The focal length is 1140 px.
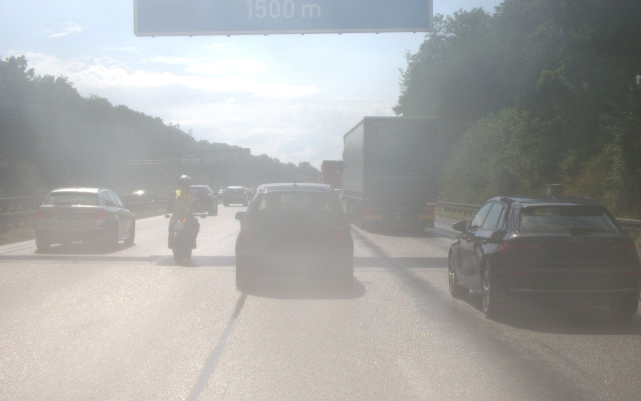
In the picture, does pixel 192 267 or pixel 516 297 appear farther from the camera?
pixel 192 267

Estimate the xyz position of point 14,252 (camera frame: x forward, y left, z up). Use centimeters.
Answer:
(2547, 676, -124)

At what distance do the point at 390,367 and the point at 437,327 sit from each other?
2918 mm

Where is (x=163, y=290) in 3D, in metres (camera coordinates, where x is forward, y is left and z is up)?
(16.66, 2.25, -1.36)

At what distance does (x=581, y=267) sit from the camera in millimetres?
12498

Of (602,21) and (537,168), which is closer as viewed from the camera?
(602,21)

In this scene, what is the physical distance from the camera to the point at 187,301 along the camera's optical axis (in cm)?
1529

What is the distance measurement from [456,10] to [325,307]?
17647mm

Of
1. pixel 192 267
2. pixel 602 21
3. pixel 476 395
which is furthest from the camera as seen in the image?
pixel 602 21

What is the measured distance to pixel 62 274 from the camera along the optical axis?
65.4 ft

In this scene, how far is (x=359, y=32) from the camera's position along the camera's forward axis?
30.8 m

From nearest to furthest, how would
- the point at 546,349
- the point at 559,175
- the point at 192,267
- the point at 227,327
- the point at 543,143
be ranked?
the point at 546,349 < the point at 227,327 < the point at 192,267 < the point at 559,175 < the point at 543,143

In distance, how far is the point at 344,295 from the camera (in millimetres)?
16300

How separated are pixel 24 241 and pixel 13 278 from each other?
12011mm

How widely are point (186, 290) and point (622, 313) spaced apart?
6416 mm

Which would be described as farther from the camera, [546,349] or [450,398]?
[546,349]

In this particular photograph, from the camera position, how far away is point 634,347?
11.2 m

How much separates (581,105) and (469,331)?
1874 inches

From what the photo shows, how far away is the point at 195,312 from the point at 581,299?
463 centimetres

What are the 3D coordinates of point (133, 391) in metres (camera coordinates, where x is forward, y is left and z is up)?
(8.56, 1.38, -1.45)

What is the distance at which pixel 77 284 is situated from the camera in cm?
1765

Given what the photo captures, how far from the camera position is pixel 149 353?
1039cm

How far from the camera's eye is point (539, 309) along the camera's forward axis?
12624 millimetres
